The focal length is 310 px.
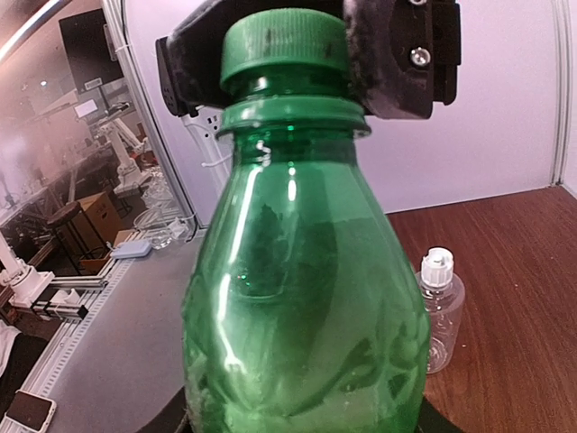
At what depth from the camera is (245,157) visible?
62 millimetres

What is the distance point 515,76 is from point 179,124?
803 mm

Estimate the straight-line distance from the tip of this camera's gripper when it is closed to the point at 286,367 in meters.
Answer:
0.050

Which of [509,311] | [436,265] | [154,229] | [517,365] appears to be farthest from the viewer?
[154,229]

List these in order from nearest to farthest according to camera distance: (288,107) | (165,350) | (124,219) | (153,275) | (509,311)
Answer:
(288,107), (509,311), (165,350), (153,275), (124,219)

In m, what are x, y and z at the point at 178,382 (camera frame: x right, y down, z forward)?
(-0.184, 0.271, 0.421)

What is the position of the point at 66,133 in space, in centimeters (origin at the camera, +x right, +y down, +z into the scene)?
(-239.5, -86.2, 253.9)

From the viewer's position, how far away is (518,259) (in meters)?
0.446

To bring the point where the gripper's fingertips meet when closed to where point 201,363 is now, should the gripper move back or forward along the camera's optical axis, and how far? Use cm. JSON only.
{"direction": "back", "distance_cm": 3.7}

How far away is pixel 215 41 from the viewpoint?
2.38 inches

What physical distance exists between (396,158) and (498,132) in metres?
0.267

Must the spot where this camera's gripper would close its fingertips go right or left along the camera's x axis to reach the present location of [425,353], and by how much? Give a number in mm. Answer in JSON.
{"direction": "right", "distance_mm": 28}

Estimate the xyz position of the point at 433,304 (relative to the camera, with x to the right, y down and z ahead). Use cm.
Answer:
(14.2, 9.1, 27.8)

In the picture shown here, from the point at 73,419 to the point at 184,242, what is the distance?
1.744 feet

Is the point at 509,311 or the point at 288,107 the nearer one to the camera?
the point at 288,107

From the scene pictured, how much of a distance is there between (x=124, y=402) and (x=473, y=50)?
951mm

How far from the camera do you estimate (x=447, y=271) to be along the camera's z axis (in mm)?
267

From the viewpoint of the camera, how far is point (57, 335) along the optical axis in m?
0.568

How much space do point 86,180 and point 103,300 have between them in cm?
282.9

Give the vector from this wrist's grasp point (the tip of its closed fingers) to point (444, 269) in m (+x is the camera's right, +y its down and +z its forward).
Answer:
(0.144, -0.002, 0.173)

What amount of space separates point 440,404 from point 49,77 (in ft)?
12.264

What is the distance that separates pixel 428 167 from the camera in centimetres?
66.0

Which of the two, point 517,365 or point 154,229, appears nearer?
point 517,365

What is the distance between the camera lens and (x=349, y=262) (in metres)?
0.056

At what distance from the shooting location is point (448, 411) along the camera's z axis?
0.941 feet

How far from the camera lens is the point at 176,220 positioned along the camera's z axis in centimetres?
84.0

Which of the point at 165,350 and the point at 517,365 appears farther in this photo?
the point at 165,350
